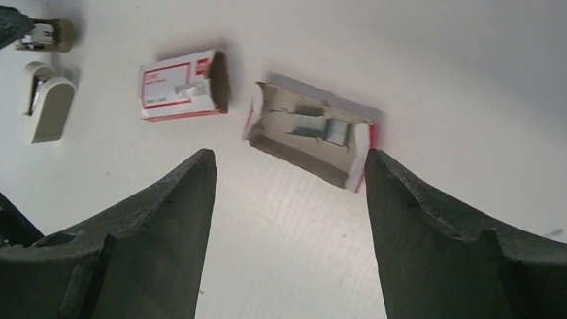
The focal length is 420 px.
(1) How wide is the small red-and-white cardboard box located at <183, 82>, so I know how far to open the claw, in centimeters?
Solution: 3.9
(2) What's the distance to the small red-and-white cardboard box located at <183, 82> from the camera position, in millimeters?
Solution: 264
